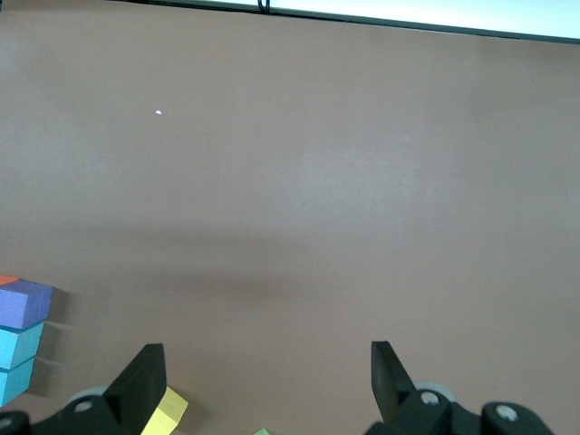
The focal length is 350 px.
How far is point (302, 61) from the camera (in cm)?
60.4
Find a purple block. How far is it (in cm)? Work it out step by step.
Location: (24, 299)
Opposite edges: (26, 281), (26, 327)
Apparent size = 327 - 281 = 46 px
Actual size: about 8.0 cm
Distance from the camera = focal length * actual size / apparent size = 350 * 8.0 / 46 = 60.9 cm
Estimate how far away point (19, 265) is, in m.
0.625
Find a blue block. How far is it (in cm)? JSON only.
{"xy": [19, 343], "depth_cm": 57.6}
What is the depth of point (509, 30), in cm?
58.8
